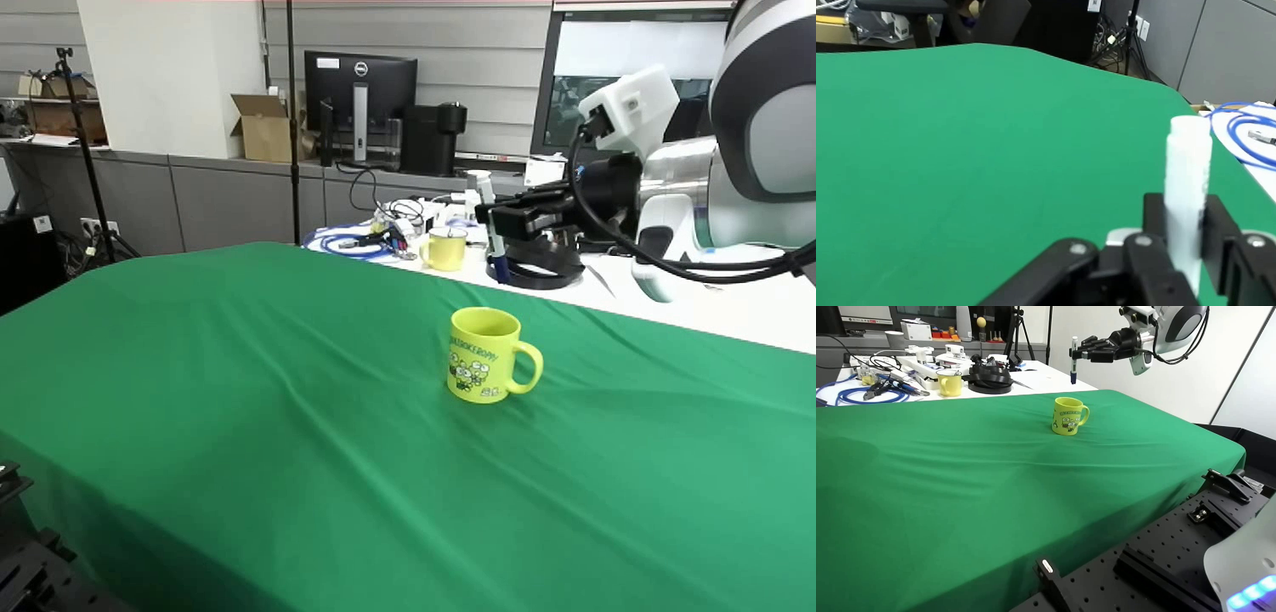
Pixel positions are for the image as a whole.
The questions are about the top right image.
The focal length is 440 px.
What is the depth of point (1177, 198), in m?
0.15
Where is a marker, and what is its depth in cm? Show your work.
Location: (1187, 171)
Edge pixels: (1164, 203), (1205, 207)
Size in pixels = √((1205 - 1164)² + (207 - 203)²) = 41 px
Physical size ≈ 1.4 cm
Depth = focal length × physical size / size in pixels = 440 × 1.4 / 41 = 15.0 cm
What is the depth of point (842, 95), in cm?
63.7
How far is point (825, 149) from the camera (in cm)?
52.8
